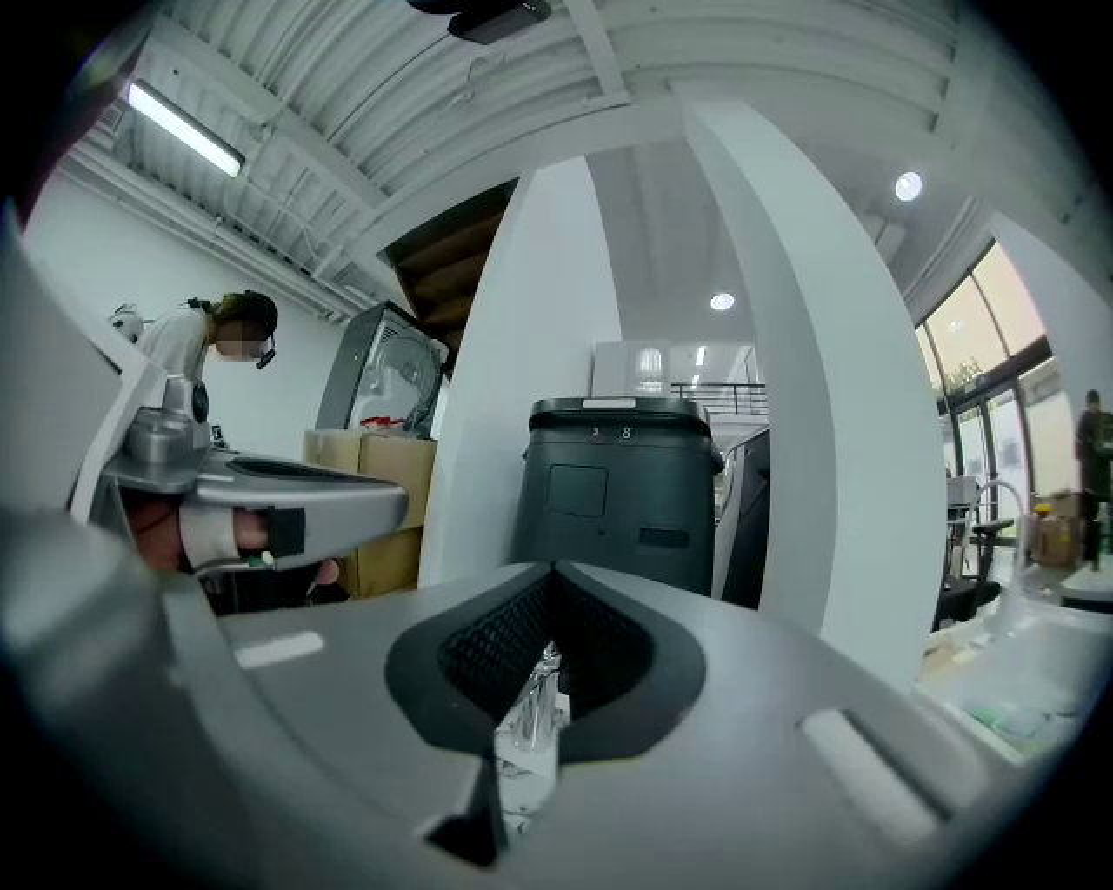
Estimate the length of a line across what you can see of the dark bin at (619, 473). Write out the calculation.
True size ≈ 48.6 cm
Opposite edges: (526, 472), (712, 499)
Size in pixels = sqrt((712 - 526)^2 + (499 - 472)^2) = 188 px
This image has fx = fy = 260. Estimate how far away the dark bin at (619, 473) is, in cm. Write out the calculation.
Distance from the camera = focal length * true size / size in pixels = 260 * 48.6 / 188 = 67.2 cm
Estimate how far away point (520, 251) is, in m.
0.951
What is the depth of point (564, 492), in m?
0.657
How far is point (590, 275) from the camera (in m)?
1.822
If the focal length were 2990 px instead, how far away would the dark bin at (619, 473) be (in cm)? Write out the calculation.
Distance from the camera = focal length * true size / size in pixels = 2990 * 48.6 / 188 = 772.9 cm
